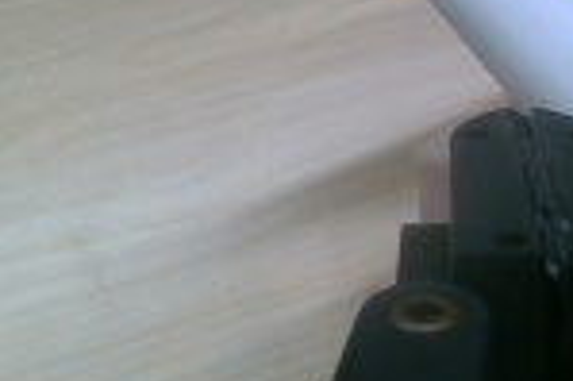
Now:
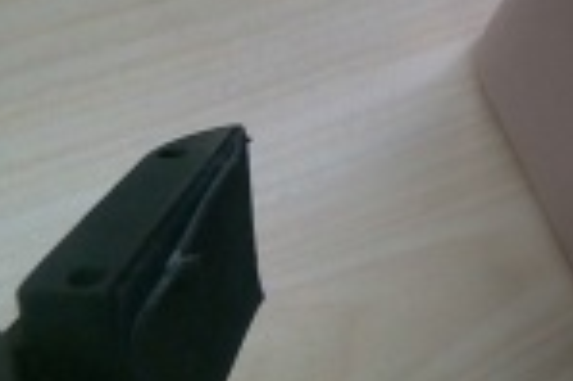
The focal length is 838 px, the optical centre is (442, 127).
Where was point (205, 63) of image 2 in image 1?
[117, 303]
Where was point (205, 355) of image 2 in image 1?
on the gripper
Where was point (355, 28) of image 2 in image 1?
[257, 272]
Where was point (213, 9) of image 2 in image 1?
[128, 252]
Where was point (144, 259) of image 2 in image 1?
on the gripper
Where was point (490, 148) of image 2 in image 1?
out of view
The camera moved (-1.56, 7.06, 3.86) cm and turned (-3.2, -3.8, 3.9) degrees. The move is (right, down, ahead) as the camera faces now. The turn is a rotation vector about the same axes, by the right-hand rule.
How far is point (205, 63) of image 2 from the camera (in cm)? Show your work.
Match in image 1: (117, 303)
Lens distortion: small
With the camera's turn undone = (117, 303) rotated by (3.2, 3.8, -3.9) degrees = (193, 270)
Shift in y = 270 − 63 = 207 px
Pixels from centre = 270 − 127 = 143 px
Depth = (focal length × move down − pixels from centre × move ahead) / shift = (838 × 7.06 − 143 × 3.86) / 207 = (5916.28 − 551.98) / 207 = 5364.3 / 207 = 25.9 cm
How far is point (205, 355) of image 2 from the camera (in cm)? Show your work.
Match in image 1: it moves with the camera, so can't triangulate
Depth by eye ≈ 8.4 cm
